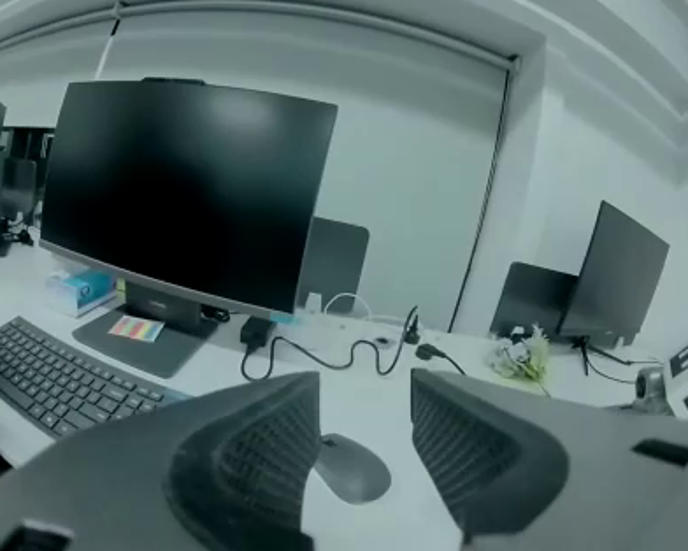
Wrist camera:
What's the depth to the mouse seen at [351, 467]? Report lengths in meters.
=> About 0.269m
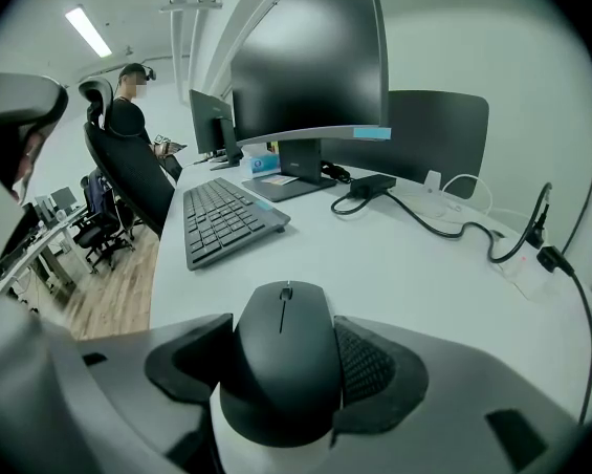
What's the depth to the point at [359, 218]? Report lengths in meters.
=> About 0.240m
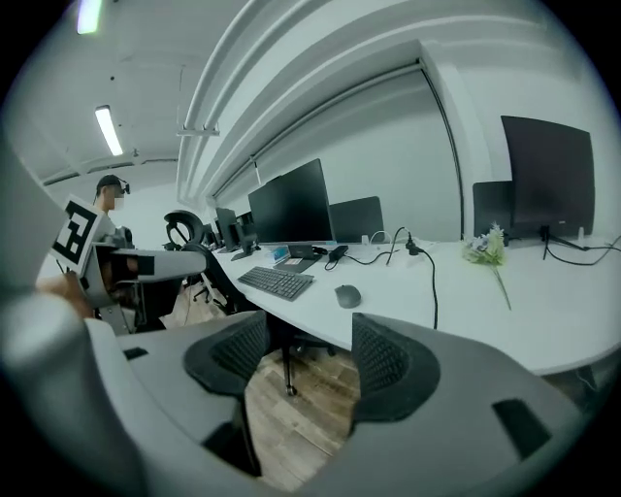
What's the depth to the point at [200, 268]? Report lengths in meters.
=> About 0.140m
